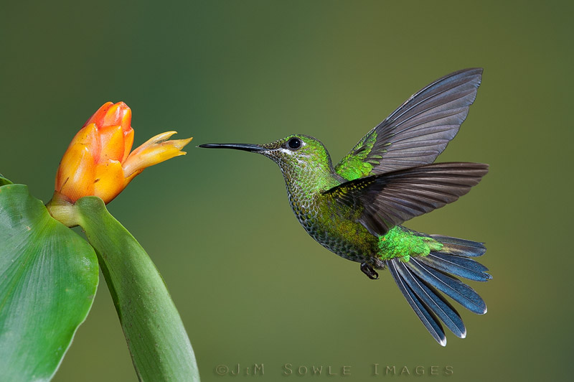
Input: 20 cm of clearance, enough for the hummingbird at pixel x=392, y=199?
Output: yes
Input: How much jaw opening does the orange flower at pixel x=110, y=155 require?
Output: That'd be about 2.6 cm.
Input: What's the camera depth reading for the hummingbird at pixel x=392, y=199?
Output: 29.3 cm or so.
